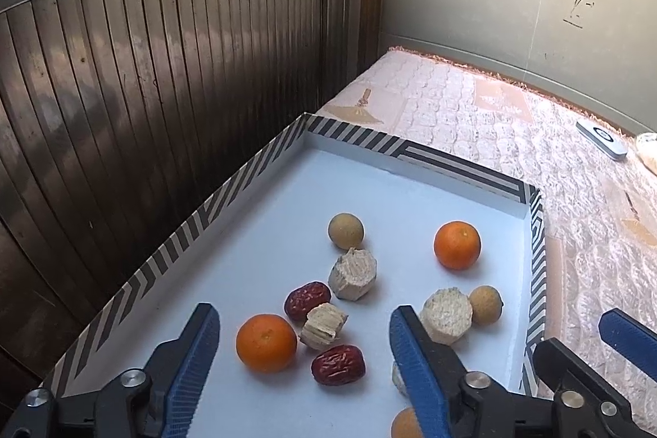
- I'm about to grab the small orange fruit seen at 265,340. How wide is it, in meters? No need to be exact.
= 0.03
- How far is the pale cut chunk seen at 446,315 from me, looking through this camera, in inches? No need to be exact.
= 7
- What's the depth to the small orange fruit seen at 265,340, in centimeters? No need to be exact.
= 17
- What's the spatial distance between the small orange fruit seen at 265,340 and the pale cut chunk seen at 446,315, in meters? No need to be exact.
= 0.10
